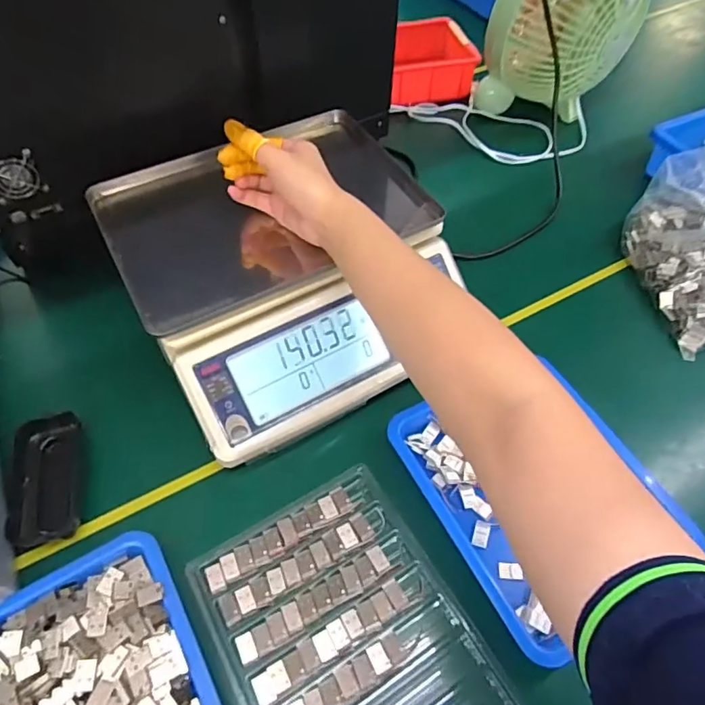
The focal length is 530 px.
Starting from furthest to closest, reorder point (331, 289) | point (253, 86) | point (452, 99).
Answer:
point (452, 99)
point (253, 86)
point (331, 289)

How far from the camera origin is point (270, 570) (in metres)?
0.407

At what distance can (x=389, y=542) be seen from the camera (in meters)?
0.421

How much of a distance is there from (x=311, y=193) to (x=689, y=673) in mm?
366

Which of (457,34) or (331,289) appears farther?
(457,34)

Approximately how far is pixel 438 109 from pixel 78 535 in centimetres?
69.9

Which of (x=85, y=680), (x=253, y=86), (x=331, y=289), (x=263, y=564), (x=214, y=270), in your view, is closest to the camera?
(x=85, y=680)

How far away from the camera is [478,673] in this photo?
37.3cm

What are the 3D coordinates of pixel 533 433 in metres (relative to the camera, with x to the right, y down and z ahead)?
(0.094, 0.042, 0.274)

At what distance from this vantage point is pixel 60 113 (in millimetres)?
524

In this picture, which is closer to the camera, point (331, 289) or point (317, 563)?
point (317, 563)

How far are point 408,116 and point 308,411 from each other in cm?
51.4

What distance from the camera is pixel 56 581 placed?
1.282 ft

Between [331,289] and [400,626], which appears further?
[331,289]

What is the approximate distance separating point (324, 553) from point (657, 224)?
521 millimetres

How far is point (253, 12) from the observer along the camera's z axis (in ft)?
1.831

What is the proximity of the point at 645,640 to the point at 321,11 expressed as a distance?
63.6 centimetres

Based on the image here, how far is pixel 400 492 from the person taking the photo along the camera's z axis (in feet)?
1.485

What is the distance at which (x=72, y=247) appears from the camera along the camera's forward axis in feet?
1.861

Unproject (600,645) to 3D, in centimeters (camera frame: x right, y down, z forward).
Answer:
(9.6, 11.4, 20.5)

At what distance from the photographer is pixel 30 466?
45.2 centimetres

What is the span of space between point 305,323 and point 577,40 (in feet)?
1.660

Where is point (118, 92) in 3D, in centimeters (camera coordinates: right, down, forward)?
(-24.5, -27.3, 55.2)
